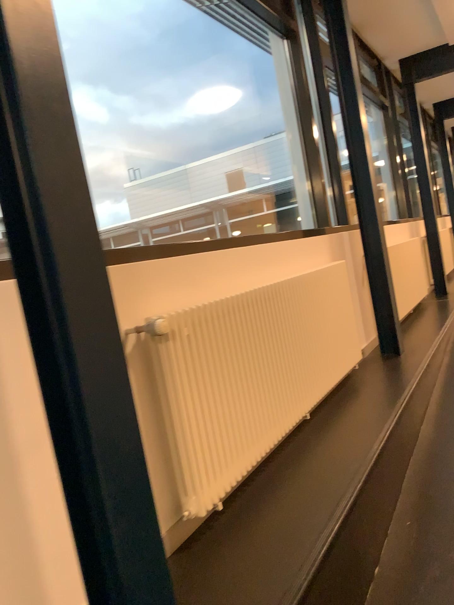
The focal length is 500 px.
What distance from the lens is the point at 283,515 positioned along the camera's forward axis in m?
1.89

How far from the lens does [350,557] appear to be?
1.86 meters

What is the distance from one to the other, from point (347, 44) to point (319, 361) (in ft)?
8.58

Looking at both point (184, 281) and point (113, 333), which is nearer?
point (113, 333)

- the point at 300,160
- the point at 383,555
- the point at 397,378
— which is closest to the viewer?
the point at 383,555

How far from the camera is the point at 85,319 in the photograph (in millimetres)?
1210

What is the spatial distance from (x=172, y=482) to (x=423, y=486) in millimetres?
1435

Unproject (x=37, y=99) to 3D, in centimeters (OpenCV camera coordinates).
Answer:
(-44, -46, 118)

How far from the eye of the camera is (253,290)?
7.89ft

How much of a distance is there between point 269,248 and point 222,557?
1693 mm

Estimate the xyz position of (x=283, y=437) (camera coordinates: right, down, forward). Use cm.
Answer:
(30, 74, 263)

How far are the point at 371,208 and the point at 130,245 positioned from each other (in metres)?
2.74

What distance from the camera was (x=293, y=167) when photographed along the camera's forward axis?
398cm

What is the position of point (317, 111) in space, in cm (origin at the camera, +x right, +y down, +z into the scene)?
(72, -146, 397)

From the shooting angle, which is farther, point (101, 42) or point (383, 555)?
point (101, 42)

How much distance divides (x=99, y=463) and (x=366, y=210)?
3368 mm

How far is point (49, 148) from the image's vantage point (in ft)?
3.98

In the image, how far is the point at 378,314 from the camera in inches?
160

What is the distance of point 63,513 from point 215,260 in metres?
1.29

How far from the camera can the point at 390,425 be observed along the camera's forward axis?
8.83 ft

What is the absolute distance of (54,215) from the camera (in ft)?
4.05

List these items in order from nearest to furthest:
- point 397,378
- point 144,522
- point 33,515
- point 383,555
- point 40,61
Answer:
point 40,61 < point 144,522 < point 33,515 < point 383,555 < point 397,378

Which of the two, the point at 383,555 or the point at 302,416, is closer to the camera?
the point at 383,555
